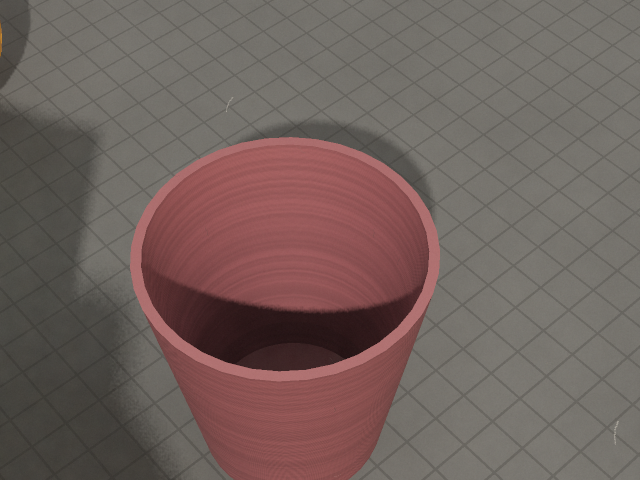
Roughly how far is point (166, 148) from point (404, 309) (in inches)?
6.27

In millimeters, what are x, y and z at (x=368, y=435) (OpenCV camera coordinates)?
(15, 59, 358)

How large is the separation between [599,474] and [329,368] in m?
0.127

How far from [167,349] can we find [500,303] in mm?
152

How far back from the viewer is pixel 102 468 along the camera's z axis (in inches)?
15.11

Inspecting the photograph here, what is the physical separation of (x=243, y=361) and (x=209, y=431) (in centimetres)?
5.4

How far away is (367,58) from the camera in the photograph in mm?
506

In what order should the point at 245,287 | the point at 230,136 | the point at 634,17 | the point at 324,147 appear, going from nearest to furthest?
1. the point at 324,147
2. the point at 245,287
3. the point at 230,136
4. the point at 634,17

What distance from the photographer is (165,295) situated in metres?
0.346

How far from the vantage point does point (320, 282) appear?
15.24 inches

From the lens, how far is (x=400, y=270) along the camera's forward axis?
1.159 feet

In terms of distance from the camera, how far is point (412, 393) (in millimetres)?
401

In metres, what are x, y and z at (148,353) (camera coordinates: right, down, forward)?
(-0.060, 0.040, 0.412)

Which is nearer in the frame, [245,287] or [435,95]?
[245,287]

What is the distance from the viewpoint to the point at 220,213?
0.360m

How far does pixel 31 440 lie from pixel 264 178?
0.120 m

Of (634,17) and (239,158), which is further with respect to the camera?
(634,17)

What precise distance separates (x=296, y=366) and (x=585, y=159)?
5.93 inches

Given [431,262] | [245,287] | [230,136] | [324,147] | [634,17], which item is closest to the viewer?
[431,262]

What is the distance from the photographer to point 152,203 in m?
0.336

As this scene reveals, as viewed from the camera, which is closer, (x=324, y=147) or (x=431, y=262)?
(x=431, y=262)

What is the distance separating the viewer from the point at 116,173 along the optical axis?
0.465 meters

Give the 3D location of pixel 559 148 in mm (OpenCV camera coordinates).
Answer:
(96, -37, 472)
